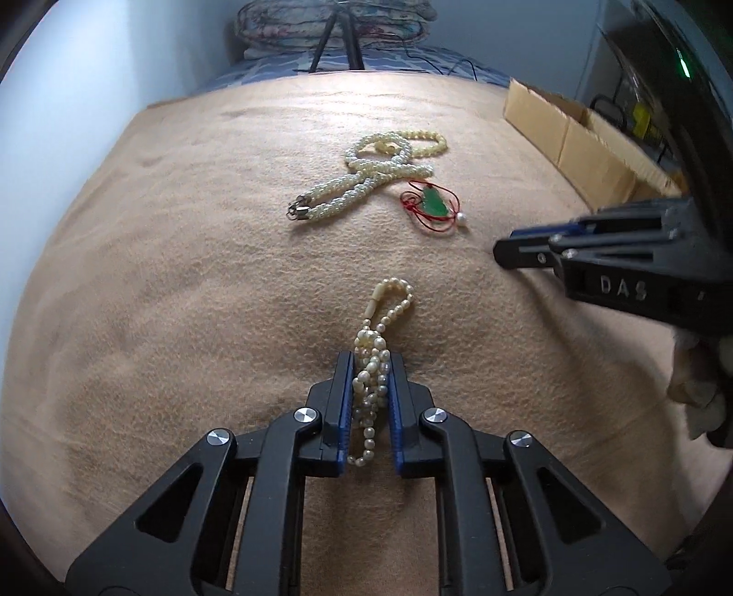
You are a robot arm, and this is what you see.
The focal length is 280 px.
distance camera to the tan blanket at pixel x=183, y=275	14.3 cm
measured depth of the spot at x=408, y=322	13.3 cm
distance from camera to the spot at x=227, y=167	20.9 cm
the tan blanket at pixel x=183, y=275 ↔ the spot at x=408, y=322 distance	13.1 cm
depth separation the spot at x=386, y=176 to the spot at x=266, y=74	30.3 cm
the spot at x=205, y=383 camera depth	11.1 cm
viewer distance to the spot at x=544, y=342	12.7 cm
